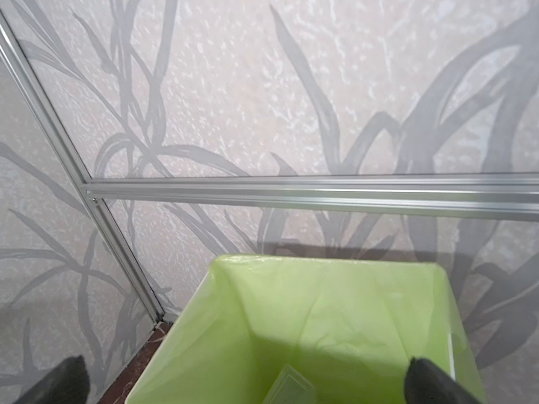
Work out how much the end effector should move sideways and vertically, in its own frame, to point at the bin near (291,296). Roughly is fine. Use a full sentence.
In the gripper's frame, pointing the fingers straight at the bin near (291,296) calls for a shift of 7cm to the right and 24cm down.

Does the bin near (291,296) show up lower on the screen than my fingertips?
No.

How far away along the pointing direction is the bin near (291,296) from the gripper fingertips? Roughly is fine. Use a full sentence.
Measured along the approach axis, the fingertips are short of the bin near (291,296) by 27cm.

